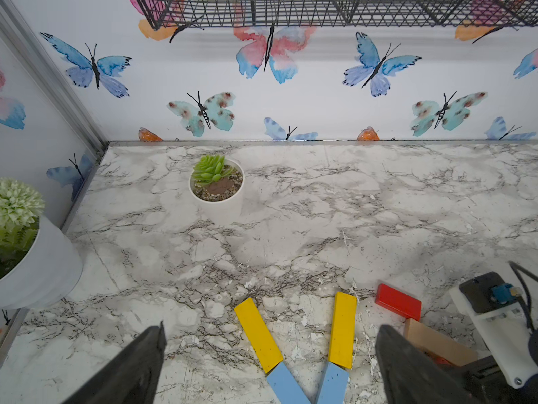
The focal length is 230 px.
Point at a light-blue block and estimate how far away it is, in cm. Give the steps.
Position in the image: (337, 376)
Edges: (322, 382), (346, 388)
Size in the image = √((346 - 322)² + (388 - 382)²) = 25 px
Actual size ≈ 3.0 cm
Distance from the camera = focal length · actual size / size in the image = 230 · 3.0 / 25 = 27.6 cm
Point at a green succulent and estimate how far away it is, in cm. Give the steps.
Position in the image: (209, 171)
Edges: (192, 176), (223, 162)
Size in the image = √((223 - 192)² + (176 - 162)²) = 34 px
Actual size ≈ 5.4 cm
Distance from the camera = focal length · actual size / size in the image = 230 · 5.4 / 34 = 36.5 cm
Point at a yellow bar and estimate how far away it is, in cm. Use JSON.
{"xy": [267, 351], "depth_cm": 31.1}
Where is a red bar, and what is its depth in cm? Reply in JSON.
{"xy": [395, 300], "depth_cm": 34.4}
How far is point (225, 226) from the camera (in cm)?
42.6
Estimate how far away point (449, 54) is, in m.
0.433
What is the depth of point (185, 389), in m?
0.301
